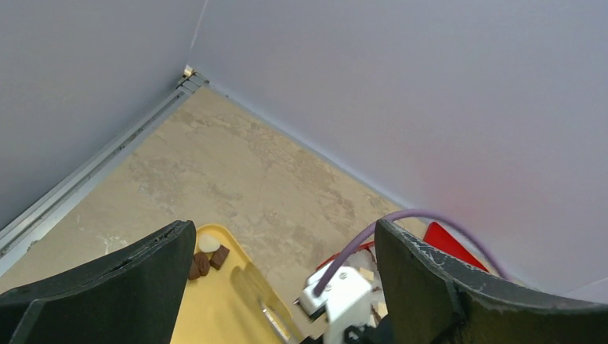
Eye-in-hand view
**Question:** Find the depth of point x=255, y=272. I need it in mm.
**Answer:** 545

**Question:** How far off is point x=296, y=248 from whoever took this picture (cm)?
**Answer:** 63

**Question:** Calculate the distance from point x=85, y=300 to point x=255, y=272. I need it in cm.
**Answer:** 49

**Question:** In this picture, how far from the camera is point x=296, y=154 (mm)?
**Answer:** 788

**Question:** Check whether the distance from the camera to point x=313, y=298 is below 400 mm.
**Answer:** yes

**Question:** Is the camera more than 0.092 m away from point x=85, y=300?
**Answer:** no

